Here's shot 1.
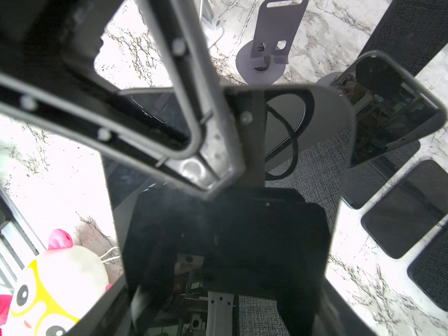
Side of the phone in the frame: right.
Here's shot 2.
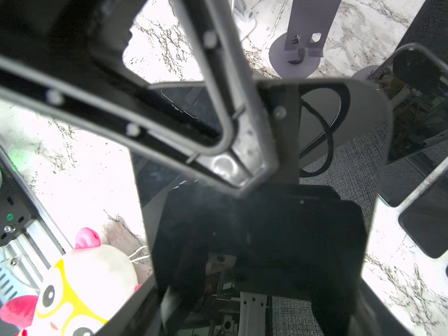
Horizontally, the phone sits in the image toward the right.
